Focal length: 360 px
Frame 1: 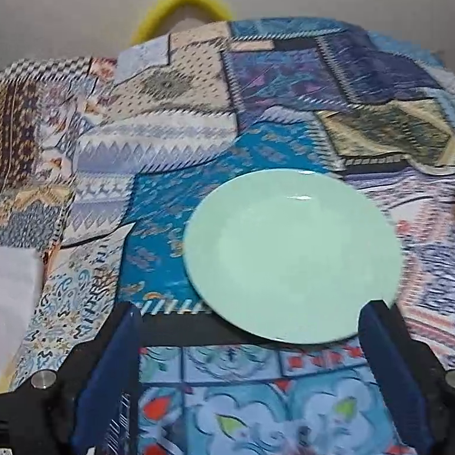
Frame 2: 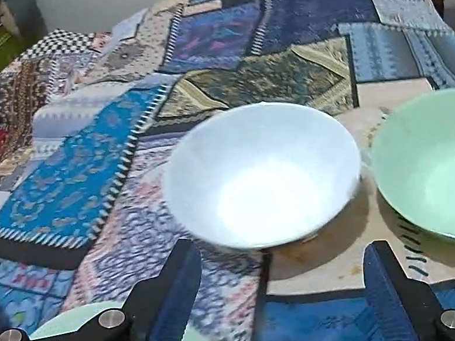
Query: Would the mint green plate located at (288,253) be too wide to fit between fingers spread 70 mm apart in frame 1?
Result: yes
